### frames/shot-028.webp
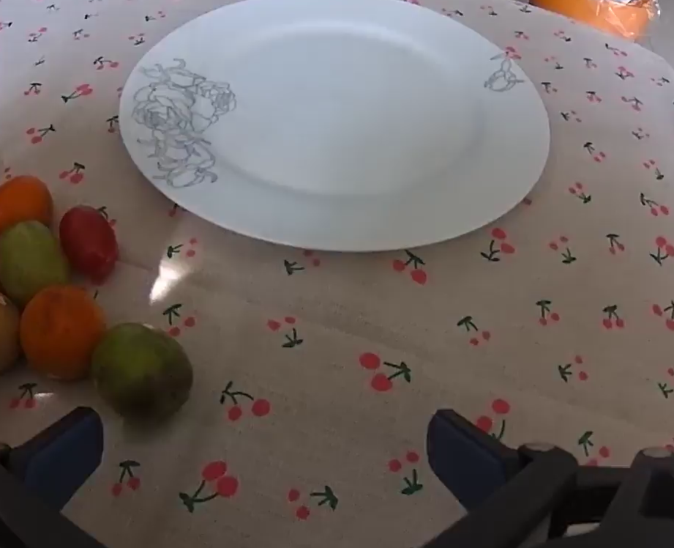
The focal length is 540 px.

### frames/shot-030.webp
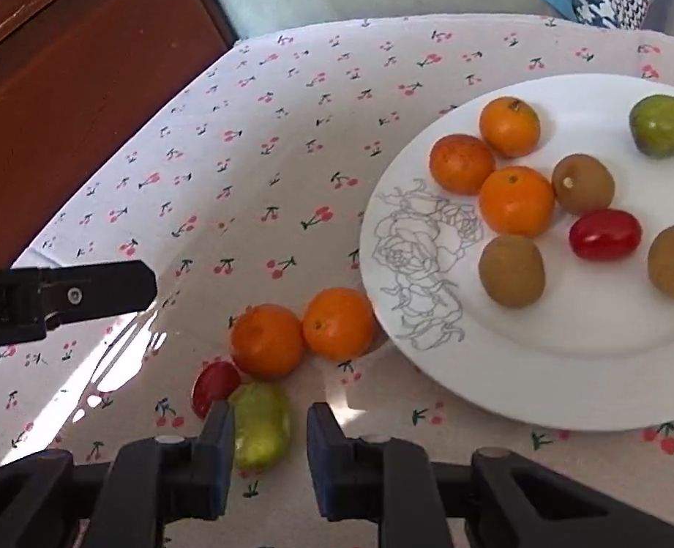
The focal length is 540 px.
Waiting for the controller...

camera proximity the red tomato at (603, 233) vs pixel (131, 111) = red tomato at (603, 233)
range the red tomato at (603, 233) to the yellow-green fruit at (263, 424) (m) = 0.15
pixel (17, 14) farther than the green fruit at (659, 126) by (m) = 0.11
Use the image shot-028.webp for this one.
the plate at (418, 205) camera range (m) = 0.21
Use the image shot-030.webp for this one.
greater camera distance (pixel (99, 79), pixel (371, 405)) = pixel (99, 79)
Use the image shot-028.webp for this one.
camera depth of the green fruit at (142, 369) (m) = 0.15
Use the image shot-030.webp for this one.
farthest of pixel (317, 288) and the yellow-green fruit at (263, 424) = pixel (317, 288)
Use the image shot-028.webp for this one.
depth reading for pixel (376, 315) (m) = 0.19
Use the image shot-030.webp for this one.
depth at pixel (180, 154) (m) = 0.38
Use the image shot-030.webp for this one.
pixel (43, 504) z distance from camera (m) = 0.07
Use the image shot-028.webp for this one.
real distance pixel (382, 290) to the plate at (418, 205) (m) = 0.04
